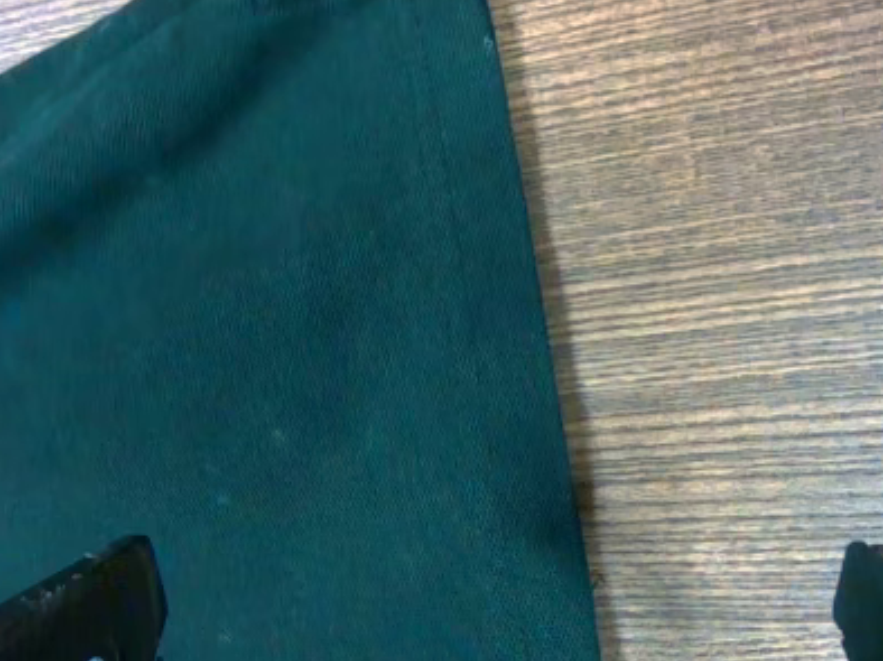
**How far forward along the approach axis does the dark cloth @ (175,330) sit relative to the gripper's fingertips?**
~2.9 inches

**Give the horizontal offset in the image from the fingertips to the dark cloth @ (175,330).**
left 3.0 inches

